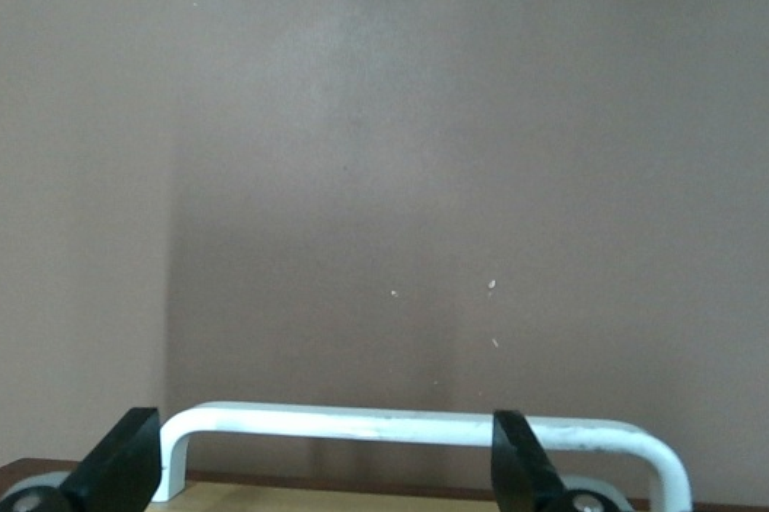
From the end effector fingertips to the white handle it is 0.034 meters.
